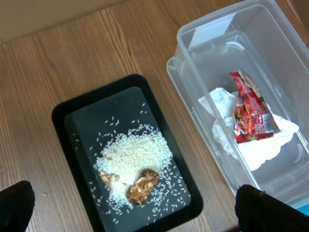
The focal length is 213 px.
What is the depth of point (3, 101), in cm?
42.1
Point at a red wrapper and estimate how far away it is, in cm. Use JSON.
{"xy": [250, 112], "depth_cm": 36.3}
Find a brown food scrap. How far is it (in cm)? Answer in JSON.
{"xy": [143, 185], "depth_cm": 38.2}
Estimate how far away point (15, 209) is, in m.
0.081
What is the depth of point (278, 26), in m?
0.370
